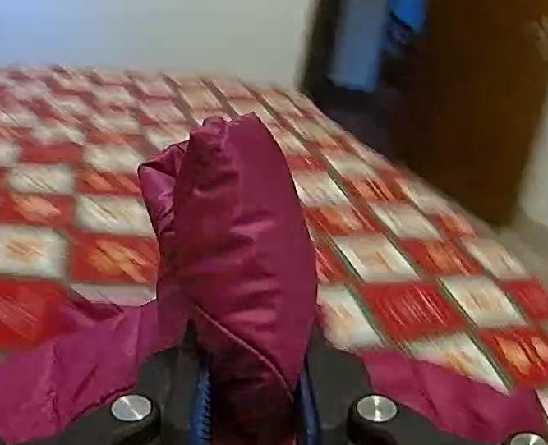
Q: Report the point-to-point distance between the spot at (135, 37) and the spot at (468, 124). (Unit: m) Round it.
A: 1.6
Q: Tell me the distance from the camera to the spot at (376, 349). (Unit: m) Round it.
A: 0.4
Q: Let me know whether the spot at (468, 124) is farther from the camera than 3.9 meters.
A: no
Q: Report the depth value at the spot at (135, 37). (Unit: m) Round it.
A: 1.9
